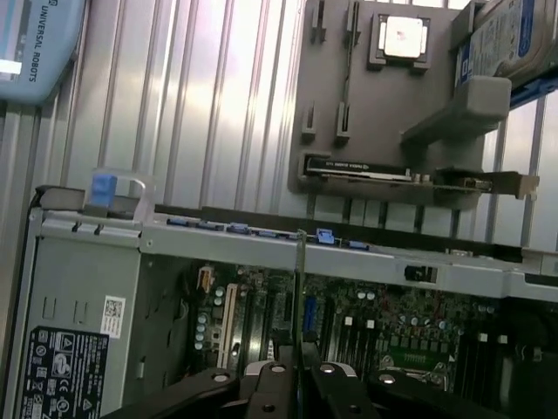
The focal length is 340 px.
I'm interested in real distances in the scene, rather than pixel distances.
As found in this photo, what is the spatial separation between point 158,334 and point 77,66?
0.316 metres

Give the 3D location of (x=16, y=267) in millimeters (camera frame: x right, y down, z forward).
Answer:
(-287, 59, 371)

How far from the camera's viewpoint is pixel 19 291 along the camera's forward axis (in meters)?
0.227

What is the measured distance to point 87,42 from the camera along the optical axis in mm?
383

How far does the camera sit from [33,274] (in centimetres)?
21.4

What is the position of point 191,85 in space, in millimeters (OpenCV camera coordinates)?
(-97, -143, 382)

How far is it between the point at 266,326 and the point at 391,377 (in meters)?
0.266

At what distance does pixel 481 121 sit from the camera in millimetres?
244

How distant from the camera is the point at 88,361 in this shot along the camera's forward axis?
21.4 centimetres

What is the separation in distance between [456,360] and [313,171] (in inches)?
9.86

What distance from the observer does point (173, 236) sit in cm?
21.0

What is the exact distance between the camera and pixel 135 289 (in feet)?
0.705

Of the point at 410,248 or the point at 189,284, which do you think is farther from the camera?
the point at 410,248

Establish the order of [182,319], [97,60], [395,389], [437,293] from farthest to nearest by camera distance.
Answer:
1. [97,60]
2. [437,293]
3. [182,319]
4. [395,389]

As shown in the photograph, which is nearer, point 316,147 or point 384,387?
point 384,387

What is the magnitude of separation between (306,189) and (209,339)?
0.618 ft

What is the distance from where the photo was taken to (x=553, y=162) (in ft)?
1.239

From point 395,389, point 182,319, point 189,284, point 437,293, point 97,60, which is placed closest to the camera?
point 395,389

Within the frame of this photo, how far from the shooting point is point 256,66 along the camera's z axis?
0.382 metres

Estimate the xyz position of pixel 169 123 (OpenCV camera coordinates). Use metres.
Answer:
(-0.121, -0.100, 0.382)

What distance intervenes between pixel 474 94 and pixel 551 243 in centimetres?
24.7

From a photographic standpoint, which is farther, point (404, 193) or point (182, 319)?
point (404, 193)

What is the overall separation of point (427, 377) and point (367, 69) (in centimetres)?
33.1
